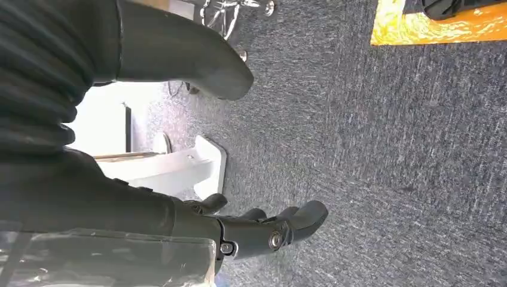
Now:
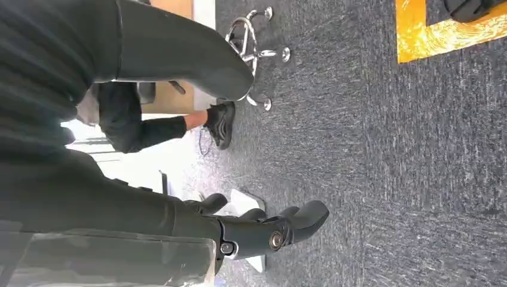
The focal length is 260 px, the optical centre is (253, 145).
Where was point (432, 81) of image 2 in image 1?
[394, 69]
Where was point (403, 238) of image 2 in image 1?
[340, 200]
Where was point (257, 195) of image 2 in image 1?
[220, 144]
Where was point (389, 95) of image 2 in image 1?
[355, 74]
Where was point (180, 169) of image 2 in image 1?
[146, 106]
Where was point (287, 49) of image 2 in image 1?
[271, 2]
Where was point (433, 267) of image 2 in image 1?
[356, 225]
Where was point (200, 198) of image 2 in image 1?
[165, 139]
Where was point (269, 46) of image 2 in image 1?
out of view
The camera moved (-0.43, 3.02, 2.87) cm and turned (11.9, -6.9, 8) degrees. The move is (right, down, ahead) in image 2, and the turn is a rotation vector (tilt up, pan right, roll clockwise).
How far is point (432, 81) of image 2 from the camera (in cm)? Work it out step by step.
In image 1: (394, 69)
Lens distortion: small
With the camera's turn undone = (394, 69) rotated by (-11.9, 6.9, -8) degrees = (421, 100)
Parallax in y = 100 - 81 = 19 px
Pixels from centre = 100 - 145 = -45 px
Depth = (focal length * move down - pixels from centre * move ahead) / parallax = (260 * 3.02 - (-45) * 2.87) / 19 = (785.2 - (-129.15)) / 19 = 914.35 / 19 = 48.1 cm
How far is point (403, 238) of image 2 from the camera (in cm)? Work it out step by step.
In image 1: (340, 200)
Lens distortion: small
With the camera's turn undone = (340, 200) rotated by (-11.9, 6.9, -8) degrees = (396, 247)
Parallax in y = 247 - 238 = 9 px, too small to triangulate
Estimated depth ~ 54.8 cm
